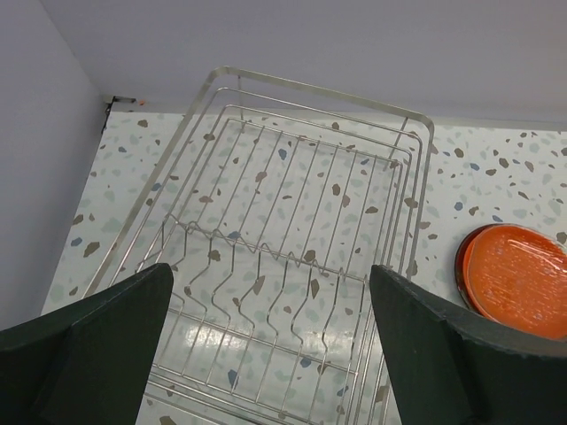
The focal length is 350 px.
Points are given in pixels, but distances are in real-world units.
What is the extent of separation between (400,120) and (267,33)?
26.0 cm

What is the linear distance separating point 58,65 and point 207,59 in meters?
0.21

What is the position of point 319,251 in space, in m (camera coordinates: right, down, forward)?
(0.042, 0.050, 0.478)

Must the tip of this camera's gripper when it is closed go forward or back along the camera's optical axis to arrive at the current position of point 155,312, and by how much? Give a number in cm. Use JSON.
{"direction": "back", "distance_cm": 1.9}

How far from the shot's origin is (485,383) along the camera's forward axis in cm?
6.4

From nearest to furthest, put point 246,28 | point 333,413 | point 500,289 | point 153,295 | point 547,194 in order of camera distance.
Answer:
point 153,295 < point 333,413 < point 500,289 < point 246,28 < point 547,194

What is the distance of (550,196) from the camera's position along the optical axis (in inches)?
20.50

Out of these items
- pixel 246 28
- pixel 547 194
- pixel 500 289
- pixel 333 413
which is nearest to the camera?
pixel 333 413

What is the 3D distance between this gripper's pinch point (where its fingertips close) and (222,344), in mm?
316

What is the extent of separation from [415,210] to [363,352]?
0.22 metres

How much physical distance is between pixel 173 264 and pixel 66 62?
0.35 meters

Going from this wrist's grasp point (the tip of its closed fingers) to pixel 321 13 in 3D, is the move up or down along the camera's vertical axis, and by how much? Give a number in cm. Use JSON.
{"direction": "up", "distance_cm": 28.6}

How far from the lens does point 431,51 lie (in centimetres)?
48.6

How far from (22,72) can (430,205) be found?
57.9cm

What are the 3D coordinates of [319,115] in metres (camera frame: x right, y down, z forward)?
(0.051, -0.168, 0.582)

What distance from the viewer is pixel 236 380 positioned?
40.7 cm

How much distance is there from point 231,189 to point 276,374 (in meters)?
0.26

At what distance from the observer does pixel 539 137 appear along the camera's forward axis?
22.41 inches

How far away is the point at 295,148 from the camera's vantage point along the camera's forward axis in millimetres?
551

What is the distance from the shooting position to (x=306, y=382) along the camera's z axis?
16.04 inches

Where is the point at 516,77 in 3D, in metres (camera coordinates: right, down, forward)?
(0.345, -0.210, 0.519)

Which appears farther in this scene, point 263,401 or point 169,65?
point 169,65

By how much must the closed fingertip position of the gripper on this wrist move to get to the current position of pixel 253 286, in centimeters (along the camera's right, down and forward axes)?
(-3.8, 6.9, 30.7)

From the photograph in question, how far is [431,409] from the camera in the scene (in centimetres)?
8.8

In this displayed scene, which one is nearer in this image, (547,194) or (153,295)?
(153,295)

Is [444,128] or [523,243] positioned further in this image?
[444,128]

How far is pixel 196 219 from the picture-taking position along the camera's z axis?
1.631ft
